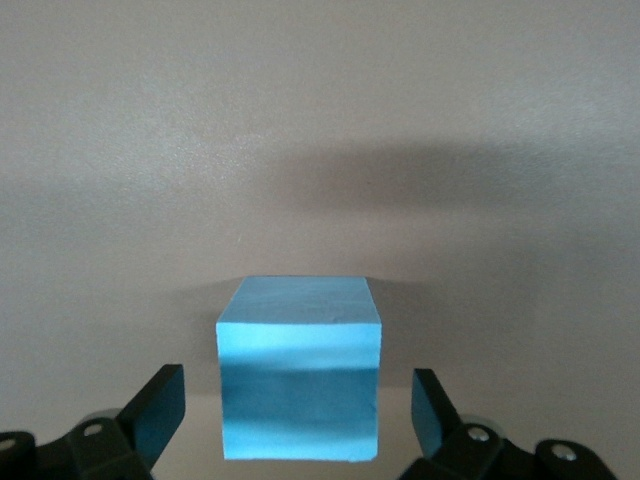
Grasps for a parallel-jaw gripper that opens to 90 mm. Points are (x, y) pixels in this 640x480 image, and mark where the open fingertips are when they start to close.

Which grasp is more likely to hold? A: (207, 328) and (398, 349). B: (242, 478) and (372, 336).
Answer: A

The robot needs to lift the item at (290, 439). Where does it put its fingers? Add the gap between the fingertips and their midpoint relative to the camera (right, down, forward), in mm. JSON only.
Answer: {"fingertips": [[212, 354], [394, 355]], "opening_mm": 74, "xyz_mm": [-8, 45, 157]}

